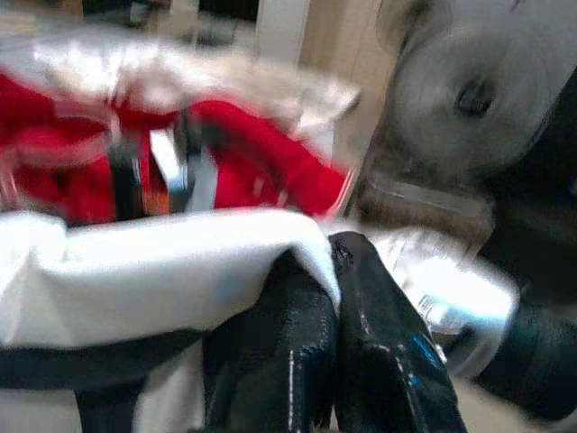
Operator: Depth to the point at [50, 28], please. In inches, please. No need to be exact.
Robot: Around 33 in.
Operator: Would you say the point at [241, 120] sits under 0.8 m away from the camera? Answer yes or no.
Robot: Yes.
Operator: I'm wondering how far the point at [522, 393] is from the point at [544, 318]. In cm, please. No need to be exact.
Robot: Around 4 cm.
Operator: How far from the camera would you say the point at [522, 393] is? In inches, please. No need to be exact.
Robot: Around 7 in.
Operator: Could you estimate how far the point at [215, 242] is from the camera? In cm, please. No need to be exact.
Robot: Around 7 cm.
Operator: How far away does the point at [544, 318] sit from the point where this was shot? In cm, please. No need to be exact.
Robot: Around 17 cm.
